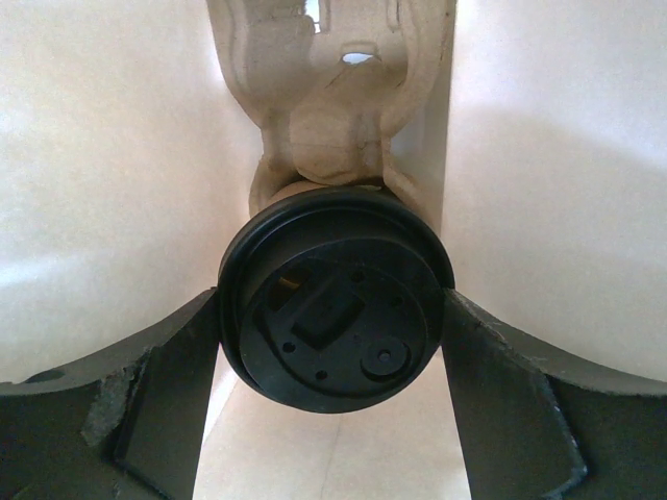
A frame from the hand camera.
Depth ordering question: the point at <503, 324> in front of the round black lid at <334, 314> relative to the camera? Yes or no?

yes

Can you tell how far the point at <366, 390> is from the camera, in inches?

5.9

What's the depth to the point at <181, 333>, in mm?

107

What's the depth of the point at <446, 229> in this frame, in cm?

22.8

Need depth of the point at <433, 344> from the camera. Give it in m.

0.146

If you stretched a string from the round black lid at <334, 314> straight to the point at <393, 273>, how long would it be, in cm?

2.4

